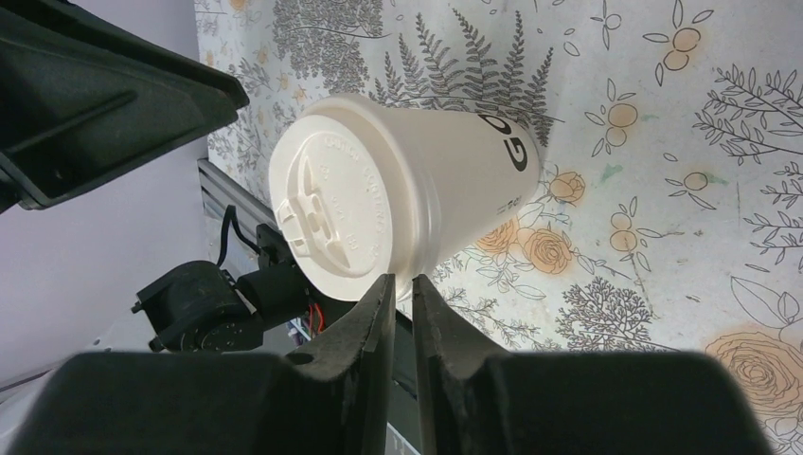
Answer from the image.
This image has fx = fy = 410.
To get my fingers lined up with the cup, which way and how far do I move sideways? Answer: Left by 0.2 cm.
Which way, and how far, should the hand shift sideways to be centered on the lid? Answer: Left by 3.0 cm.
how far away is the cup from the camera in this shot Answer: Approx. 14.0 cm.
